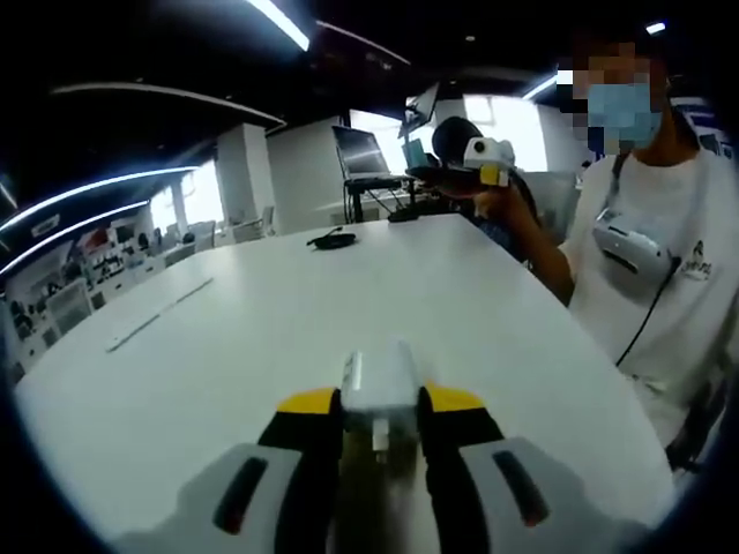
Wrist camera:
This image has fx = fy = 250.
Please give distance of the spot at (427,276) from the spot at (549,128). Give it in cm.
577.8 cm.
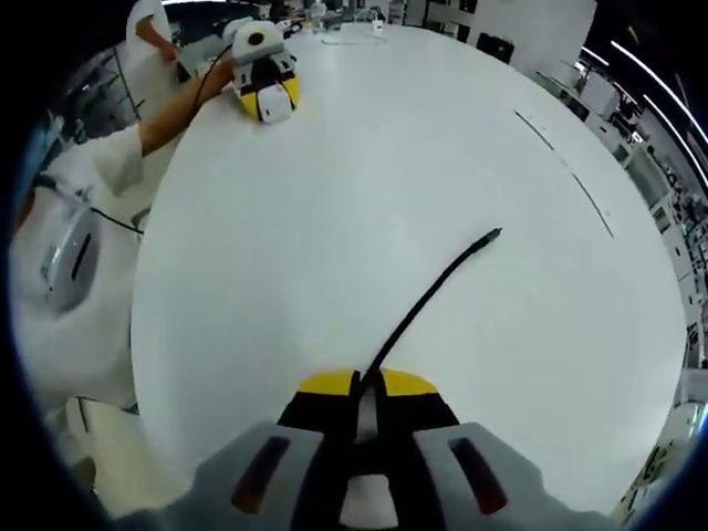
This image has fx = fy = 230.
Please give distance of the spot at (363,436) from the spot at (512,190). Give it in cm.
24.3 cm.
